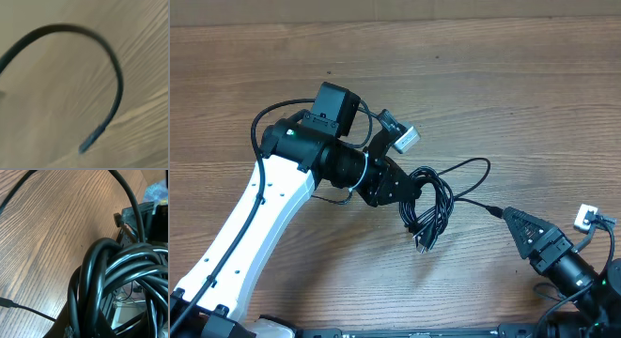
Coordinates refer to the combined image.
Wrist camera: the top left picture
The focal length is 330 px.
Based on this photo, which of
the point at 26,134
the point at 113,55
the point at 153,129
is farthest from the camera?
the point at 26,134

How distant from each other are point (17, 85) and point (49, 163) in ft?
1.438

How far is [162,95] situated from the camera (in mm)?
405

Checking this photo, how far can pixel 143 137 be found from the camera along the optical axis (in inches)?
16.26

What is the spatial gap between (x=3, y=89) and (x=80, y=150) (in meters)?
0.661

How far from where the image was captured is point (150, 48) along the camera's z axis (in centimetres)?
45.3

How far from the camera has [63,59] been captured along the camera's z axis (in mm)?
726

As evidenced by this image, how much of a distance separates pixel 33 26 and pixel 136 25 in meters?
0.428

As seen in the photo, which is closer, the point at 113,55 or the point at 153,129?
the point at 153,129

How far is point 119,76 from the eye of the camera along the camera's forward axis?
1.628ft

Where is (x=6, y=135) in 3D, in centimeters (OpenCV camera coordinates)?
(-23.9, 15.8, 98.8)

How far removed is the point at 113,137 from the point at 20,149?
0.423 m

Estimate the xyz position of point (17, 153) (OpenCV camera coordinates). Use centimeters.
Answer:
(-17.5, 18.3, 84.4)

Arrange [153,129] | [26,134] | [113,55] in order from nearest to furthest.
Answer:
[153,129], [113,55], [26,134]

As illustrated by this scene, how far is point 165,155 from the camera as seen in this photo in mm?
371

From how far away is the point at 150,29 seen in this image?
465mm

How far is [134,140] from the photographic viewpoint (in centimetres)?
42.7

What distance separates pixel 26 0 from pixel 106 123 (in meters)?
0.429

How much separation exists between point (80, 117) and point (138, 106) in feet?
0.530

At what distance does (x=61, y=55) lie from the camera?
745mm

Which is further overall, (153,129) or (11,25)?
(11,25)

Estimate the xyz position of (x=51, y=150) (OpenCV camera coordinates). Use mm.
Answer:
(-67, 133, 650)
